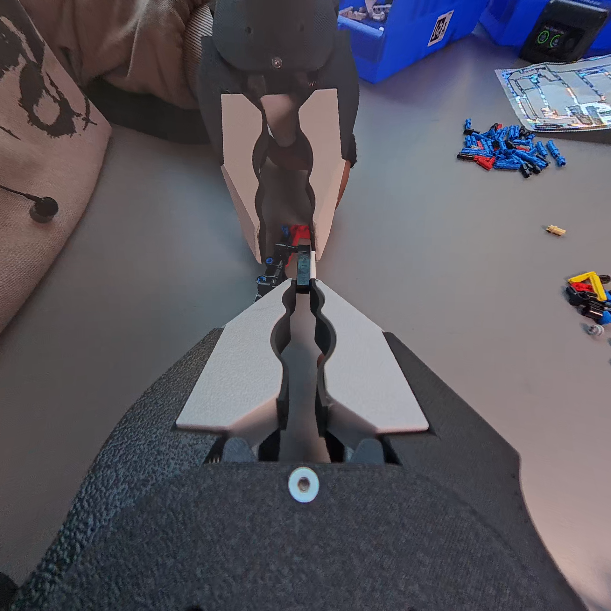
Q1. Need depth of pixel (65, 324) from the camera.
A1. The depth of pixel (65, 324) is 18 centimeters.

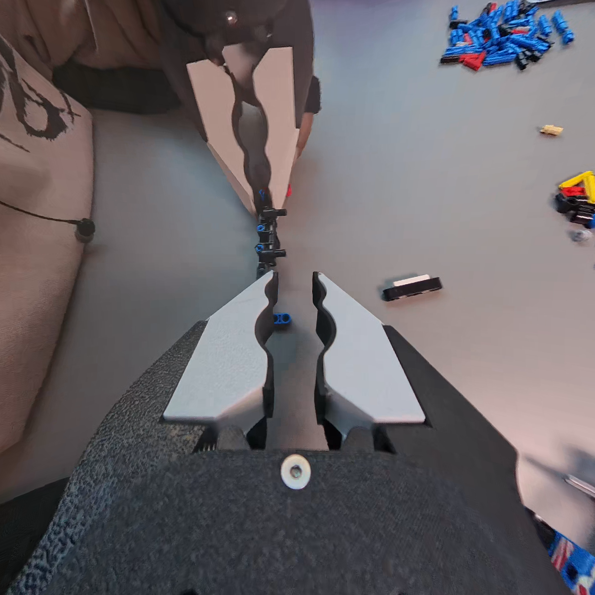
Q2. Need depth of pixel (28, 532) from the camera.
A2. The depth of pixel (28, 532) is 15 centimeters.

